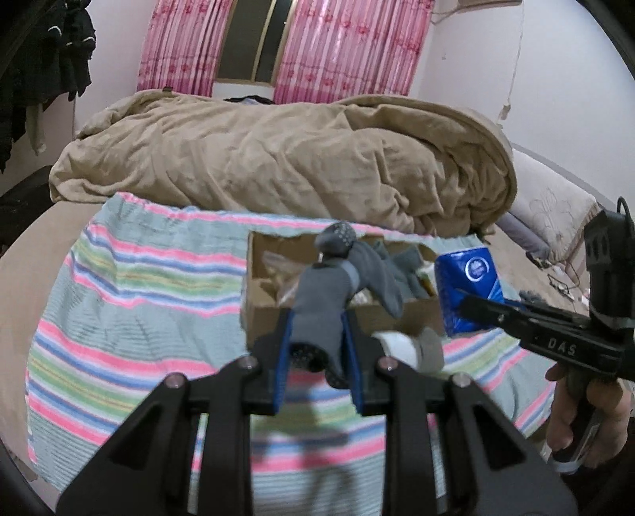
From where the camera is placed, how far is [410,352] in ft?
0.694

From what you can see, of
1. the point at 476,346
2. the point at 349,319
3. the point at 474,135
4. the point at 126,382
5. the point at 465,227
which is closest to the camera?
the point at 349,319

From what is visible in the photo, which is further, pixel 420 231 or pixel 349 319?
pixel 420 231

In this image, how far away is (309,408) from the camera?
17.8 centimetres

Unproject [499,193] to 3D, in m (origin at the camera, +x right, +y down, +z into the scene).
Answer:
(0.518, -0.179, 0.525)

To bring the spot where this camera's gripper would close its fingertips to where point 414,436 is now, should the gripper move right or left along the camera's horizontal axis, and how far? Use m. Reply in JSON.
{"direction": "right", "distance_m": 0.025}

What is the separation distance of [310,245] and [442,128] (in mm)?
413

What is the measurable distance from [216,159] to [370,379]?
458 mm

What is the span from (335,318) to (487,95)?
247.5cm

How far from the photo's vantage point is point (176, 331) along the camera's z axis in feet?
0.633

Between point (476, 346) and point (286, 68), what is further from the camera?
point (286, 68)

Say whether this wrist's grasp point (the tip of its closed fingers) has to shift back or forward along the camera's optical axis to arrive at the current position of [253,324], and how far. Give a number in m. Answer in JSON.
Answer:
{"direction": "forward", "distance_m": 0.060}

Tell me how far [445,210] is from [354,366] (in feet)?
1.813

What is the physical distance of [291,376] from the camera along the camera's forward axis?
0.645ft

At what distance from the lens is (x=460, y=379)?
0.204 feet

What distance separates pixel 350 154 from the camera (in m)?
0.427

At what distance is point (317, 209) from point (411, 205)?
0.218 m

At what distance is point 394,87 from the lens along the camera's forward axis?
227.9 centimetres

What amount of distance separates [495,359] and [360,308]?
0.248 m

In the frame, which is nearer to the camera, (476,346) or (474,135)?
(476,346)

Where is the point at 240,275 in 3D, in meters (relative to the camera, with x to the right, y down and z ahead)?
(-0.098, 0.024, 0.308)

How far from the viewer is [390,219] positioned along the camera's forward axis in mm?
468

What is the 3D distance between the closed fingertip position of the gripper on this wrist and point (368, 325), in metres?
0.103

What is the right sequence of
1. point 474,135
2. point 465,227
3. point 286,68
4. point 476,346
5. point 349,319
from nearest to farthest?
1. point 349,319
2. point 476,346
3. point 474,135
4. point 465,227
5. point 286,68

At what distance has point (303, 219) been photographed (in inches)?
16.47

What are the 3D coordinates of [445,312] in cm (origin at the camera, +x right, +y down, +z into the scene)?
(10.9, 4.7, 18.2)

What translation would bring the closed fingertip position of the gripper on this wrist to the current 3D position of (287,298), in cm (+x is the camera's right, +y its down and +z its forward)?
(-2.6, 0.4, 9.3)
